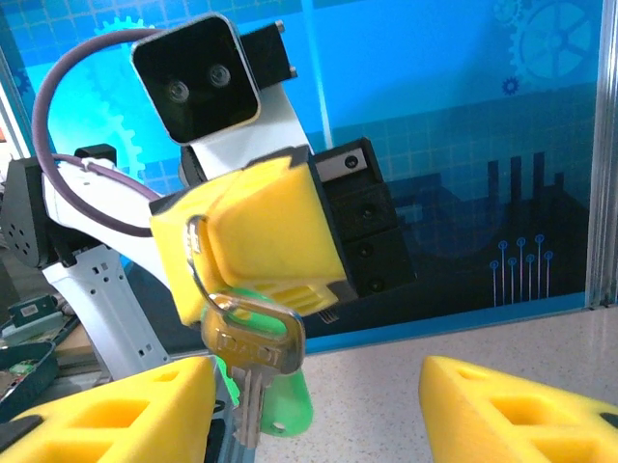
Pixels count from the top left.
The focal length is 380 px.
- What is the lateral distance, with direction, from the gripper tips to the green plastic tag at pixel <287, 400>?
- Left: 7 mm
- In the gripper's frame, what's the up/down move from the current aim to the silver key at pixel <251, 359>?
- Up: 10 mm
- Horizontal alignment with the silver key at pixel <251, 359> requires moving which way, left or right?
(A) right
(B) left
- (B)
